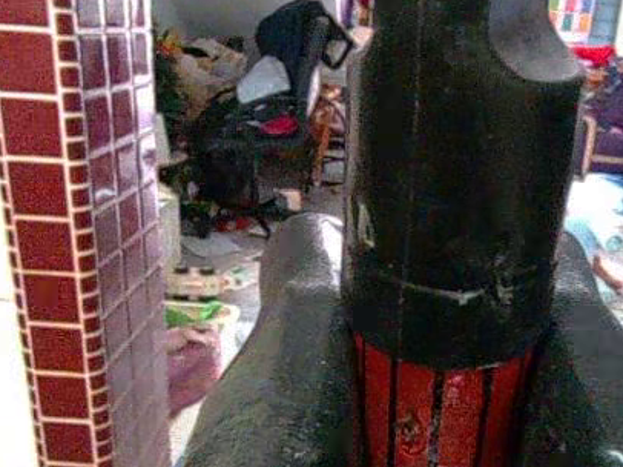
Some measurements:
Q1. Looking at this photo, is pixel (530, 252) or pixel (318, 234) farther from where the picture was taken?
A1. pixel (318, 234)

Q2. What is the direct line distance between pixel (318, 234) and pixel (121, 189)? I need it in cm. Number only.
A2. 51.6

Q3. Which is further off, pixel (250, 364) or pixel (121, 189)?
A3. pixel (121, 189)

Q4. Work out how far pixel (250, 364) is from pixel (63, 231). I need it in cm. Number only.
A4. 50.4

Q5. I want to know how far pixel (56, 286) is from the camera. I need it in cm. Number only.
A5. 55.5

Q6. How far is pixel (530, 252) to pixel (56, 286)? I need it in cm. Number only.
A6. 55.0

